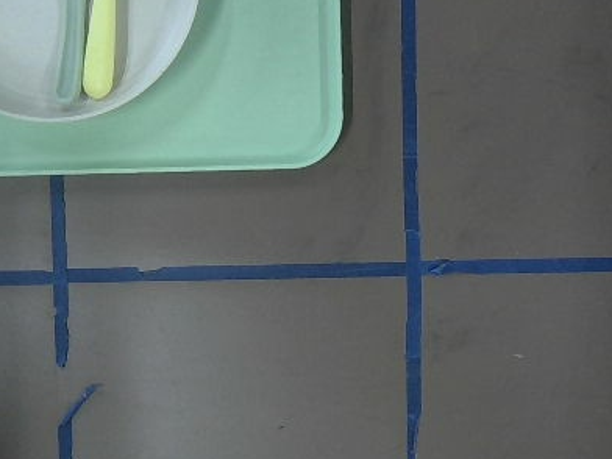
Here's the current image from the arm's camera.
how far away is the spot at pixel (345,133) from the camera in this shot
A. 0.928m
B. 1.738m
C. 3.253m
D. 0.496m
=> D
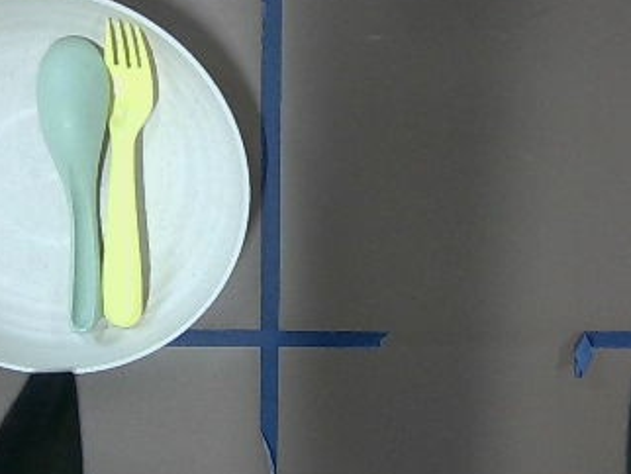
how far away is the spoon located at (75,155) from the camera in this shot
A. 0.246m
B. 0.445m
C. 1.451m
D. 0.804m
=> B
